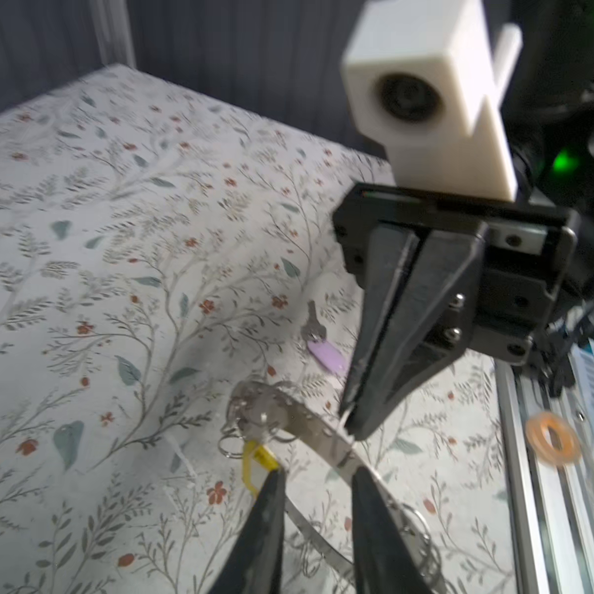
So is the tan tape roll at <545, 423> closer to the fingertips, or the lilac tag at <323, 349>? lilac tag
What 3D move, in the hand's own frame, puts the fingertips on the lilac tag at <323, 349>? right 0.011 m, then down 0.107 m, then forward 0.217 m
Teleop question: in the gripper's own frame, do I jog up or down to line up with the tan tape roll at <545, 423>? down
